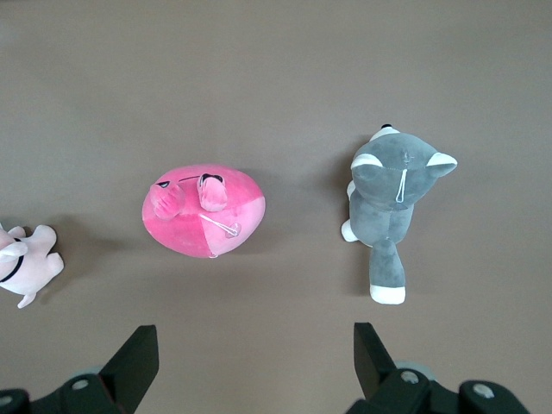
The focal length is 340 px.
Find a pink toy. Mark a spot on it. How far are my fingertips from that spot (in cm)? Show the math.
Where the fingertips would meet: at (256, 329), depth ≈ 16.4 cm
Pink toy: at (202, 209), depth ≈ 45.1 cm
Ahead = object depth - fingertip depth = 45.1 - 16.4 = 28.7 cm
Right of the fingertips ≈ -9.1 cm
Down from the fingertips ≈ -5.9 cm
Total distance = √(ahead² + right² + down²) = √(28.7² + (-9.1)² + (-5.9)²) = 30.7 cm
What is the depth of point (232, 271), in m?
0.619
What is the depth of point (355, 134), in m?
0.597
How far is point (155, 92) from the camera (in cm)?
59.8
